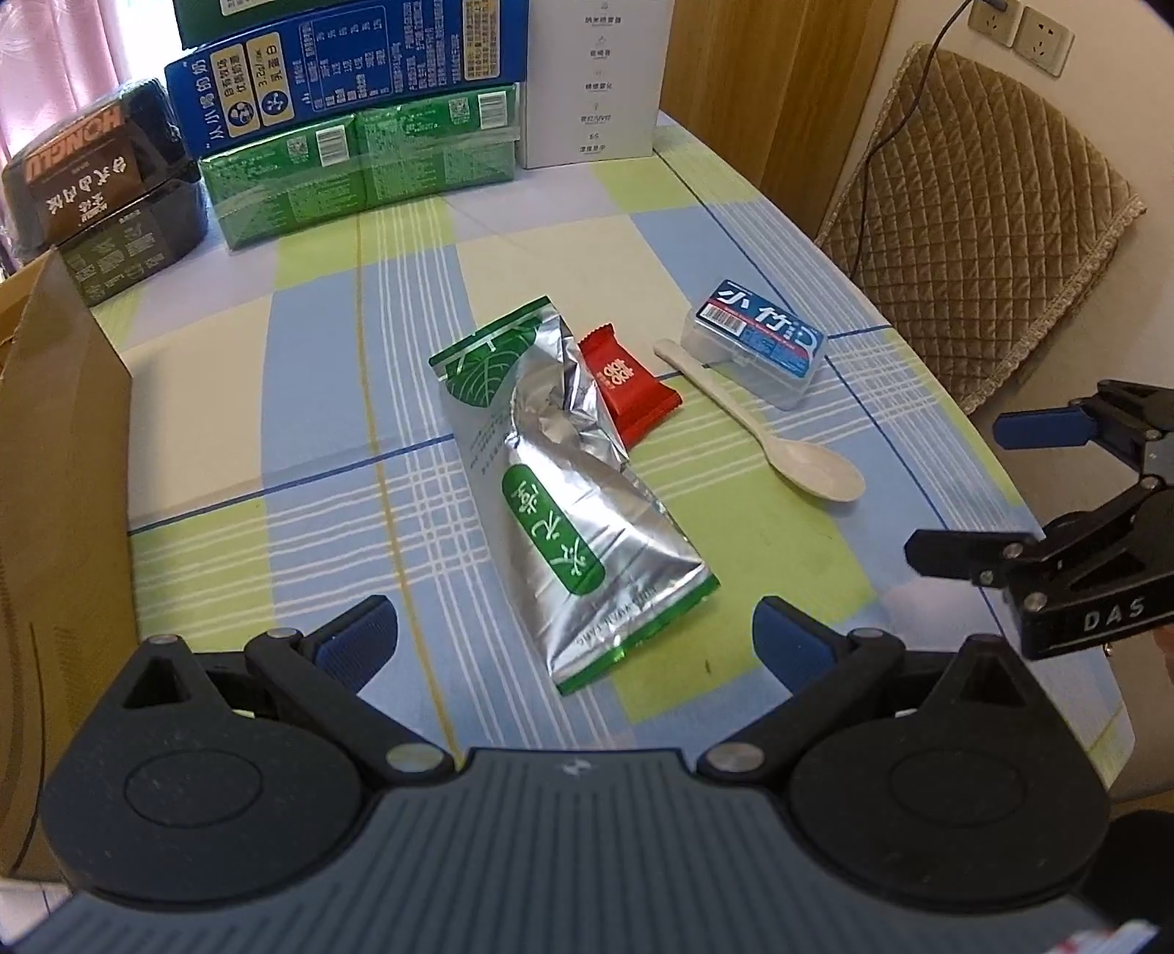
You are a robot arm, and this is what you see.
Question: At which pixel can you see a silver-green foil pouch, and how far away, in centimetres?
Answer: (558, 470), 23.2cm

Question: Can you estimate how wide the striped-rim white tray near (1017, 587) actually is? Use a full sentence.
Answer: I don't see the striped-rim white tray anywhere in the frame.

